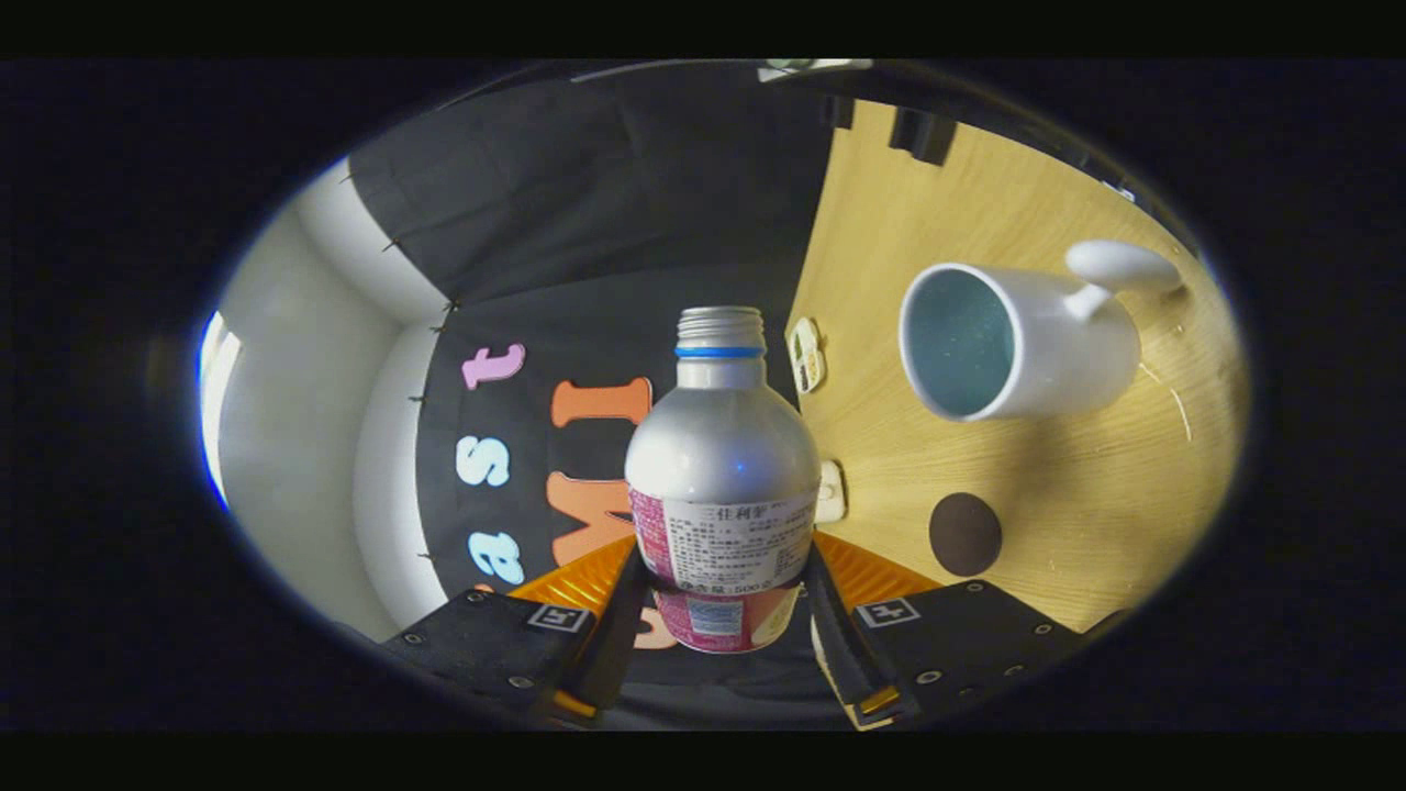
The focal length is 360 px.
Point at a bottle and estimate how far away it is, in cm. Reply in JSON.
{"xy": [722, 474], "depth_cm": 9.2}
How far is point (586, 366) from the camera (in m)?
1.004
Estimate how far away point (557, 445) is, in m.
0.965
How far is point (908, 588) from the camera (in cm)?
8.3
